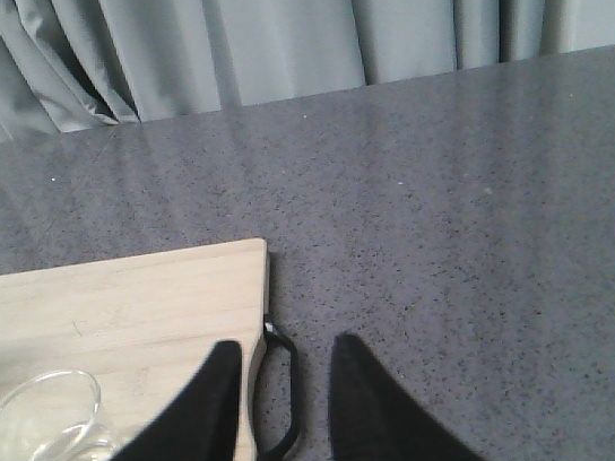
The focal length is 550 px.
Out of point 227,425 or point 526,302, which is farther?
point 526,302

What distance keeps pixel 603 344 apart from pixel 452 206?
16.3 centimetres

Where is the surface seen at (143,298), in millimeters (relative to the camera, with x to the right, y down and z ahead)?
(-113, 47, 378)

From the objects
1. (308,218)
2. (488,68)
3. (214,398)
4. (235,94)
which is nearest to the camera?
(214,398)

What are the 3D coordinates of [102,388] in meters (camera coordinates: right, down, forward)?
(-0.117, 0.090, 0.316)

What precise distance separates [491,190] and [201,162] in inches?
11.66

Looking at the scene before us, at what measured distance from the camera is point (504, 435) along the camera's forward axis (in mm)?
275

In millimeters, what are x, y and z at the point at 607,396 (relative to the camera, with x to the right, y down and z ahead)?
(150, 83, 285)

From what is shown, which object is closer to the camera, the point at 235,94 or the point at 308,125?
the point at 308,125

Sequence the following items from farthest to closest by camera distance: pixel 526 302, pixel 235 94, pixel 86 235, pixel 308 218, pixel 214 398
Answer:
pixel 235 94, pixel 86 235, pixel 308 218, pixel 526 302, pixel 214 398

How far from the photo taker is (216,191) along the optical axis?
528 mm

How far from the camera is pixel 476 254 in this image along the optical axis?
391mm

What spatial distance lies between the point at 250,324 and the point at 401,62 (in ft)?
1.516

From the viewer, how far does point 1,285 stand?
16.56 inches

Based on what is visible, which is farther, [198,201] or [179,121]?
[179,121]

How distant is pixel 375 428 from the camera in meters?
0.085

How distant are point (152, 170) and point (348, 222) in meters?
0.252

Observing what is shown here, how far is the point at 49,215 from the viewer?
0.543 meters

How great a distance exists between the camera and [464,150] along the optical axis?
51.7 centimetres

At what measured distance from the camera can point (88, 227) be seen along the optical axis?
1.672ft

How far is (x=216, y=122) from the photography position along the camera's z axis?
0.673 metres

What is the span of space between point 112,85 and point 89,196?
193 millimetres
